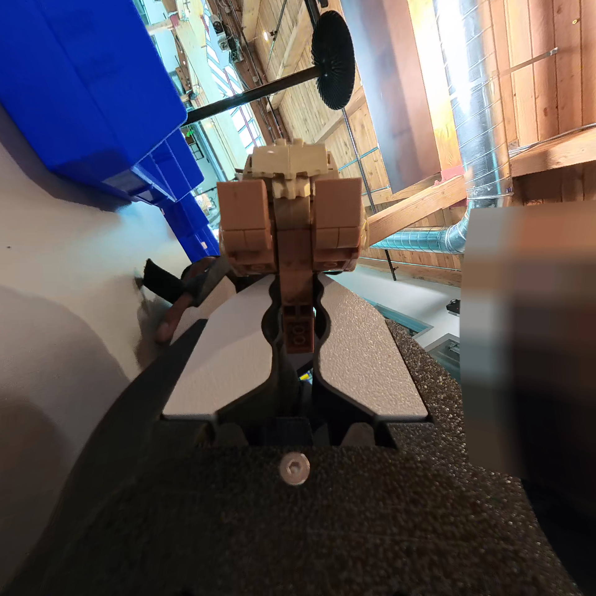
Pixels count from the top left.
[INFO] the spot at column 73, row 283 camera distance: 0.138 m
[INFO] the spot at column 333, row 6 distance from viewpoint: 2.976 m
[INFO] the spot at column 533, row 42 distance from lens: 1.736 m
